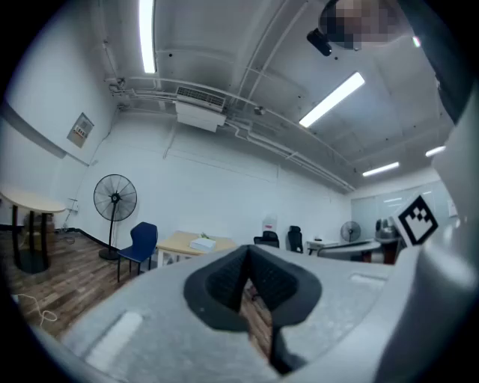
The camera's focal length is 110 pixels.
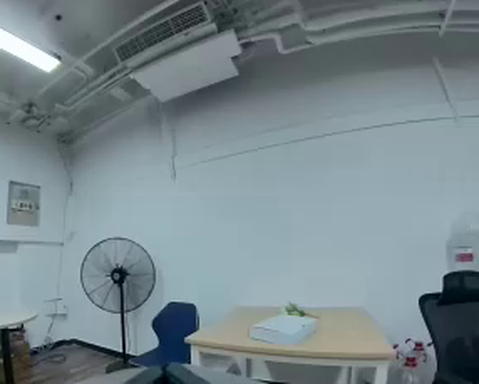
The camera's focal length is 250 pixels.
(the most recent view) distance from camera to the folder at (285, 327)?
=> It's 1.17 meters away.
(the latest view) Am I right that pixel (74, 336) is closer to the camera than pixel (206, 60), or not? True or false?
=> false
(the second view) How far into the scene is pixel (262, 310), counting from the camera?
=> I'd estimate 1.80 meters.
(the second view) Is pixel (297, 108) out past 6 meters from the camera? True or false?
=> false
